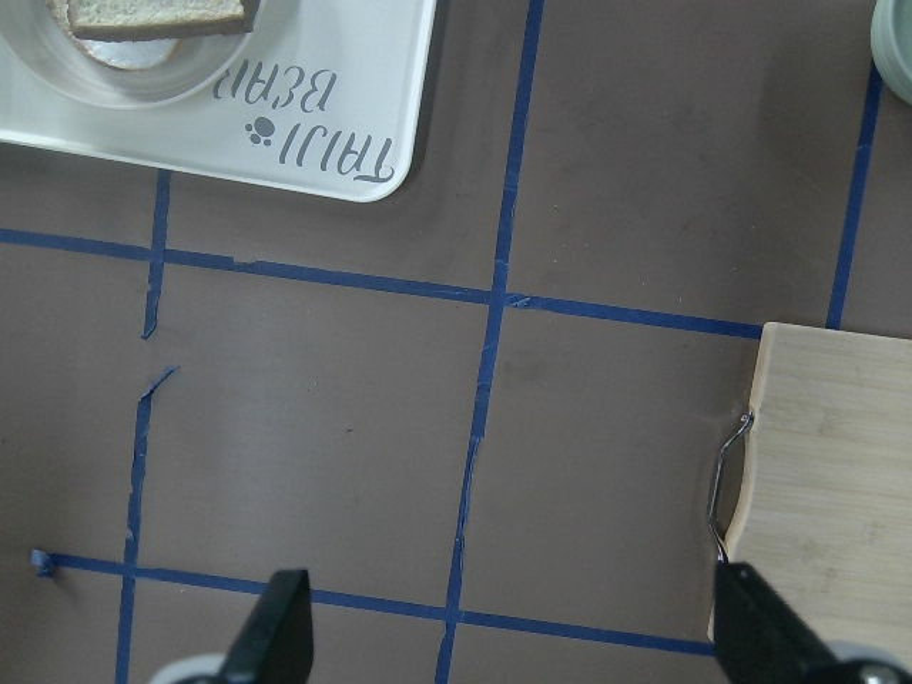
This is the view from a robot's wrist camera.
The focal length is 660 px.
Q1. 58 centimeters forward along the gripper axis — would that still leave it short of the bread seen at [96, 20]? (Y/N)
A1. N

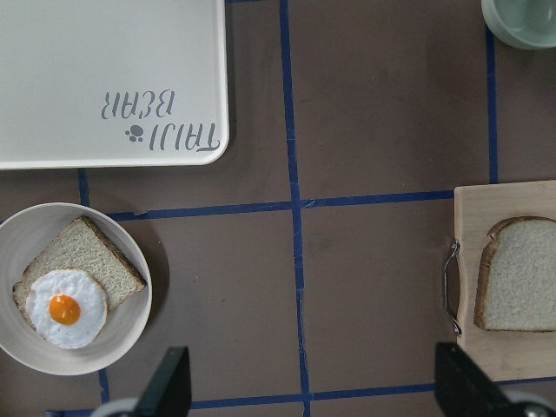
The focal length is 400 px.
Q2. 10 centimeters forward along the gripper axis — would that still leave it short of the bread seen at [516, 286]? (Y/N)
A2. Y

